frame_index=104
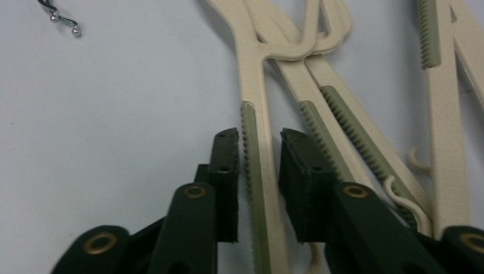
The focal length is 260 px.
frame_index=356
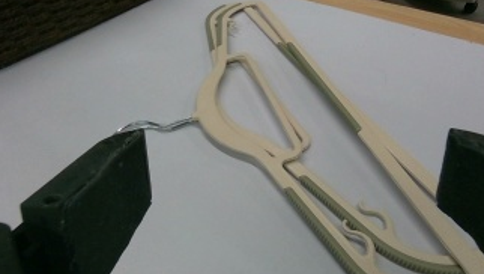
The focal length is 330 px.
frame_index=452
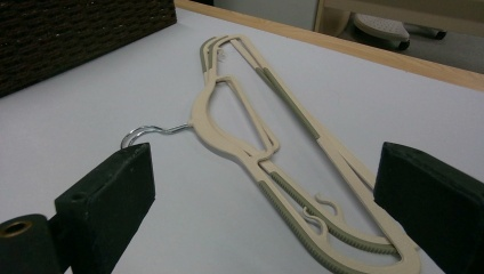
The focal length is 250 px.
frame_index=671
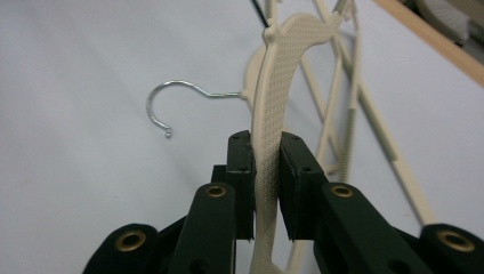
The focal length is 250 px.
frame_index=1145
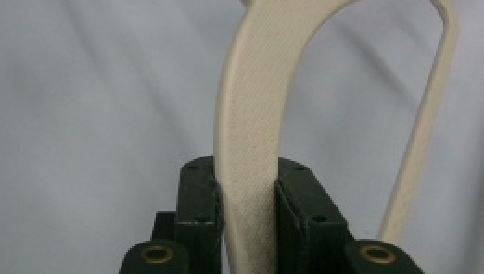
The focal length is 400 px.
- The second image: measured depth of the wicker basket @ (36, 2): 390mm
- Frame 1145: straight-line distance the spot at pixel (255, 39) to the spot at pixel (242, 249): 44mm
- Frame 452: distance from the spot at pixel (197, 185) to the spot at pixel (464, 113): 315mm
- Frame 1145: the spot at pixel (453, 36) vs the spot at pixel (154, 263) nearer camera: the spot at pixel (154, 263)
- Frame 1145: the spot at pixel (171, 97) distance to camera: 159mm
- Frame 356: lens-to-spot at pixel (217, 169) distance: 259mm
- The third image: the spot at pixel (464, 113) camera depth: 289mm
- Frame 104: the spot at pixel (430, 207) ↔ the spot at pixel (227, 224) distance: 79mm
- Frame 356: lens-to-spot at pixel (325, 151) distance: 260mm
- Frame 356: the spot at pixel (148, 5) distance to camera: 490mm
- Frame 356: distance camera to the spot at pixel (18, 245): 62mm
